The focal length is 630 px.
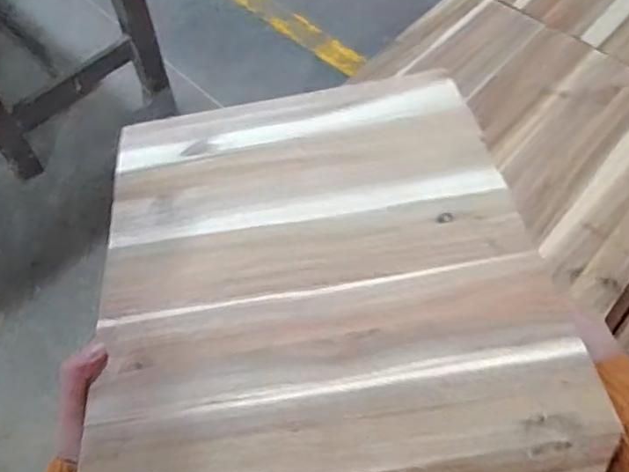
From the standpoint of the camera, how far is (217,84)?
181.3 centimetres

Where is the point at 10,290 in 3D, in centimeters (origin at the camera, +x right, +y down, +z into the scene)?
(-76.4, 13.5, 158.2)

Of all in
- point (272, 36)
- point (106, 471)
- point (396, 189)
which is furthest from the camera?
point (272, 36)

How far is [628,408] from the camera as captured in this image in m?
0.447

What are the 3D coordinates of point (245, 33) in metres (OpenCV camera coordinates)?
(-0.226, -0.655, 1.996)

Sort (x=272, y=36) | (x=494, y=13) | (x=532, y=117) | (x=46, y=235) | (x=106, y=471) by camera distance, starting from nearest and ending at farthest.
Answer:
(x=106, y=471), (x=532, y=117), (x=494, y=13), (x=46, y=235), (x=272, y=36)

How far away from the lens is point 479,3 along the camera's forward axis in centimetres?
85.1

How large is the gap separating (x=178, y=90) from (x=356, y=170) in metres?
1.373

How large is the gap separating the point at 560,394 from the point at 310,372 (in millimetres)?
167

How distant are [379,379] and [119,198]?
0.295m

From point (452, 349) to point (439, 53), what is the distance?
480 mm

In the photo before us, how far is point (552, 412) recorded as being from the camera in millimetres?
408

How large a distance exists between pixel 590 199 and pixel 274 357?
0.418 m

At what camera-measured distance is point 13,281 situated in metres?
1.599

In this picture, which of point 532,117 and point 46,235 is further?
point 46,235

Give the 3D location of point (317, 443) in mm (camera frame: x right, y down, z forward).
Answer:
(2, 135, 421)

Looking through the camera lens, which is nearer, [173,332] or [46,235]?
[173,332]

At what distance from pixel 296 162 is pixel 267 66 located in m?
1.331

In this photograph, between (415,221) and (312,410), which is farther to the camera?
(415,221)

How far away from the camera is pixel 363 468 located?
1.353ft

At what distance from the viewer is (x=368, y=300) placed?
0.486 meters

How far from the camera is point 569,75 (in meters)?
0.775

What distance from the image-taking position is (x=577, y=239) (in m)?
0.662
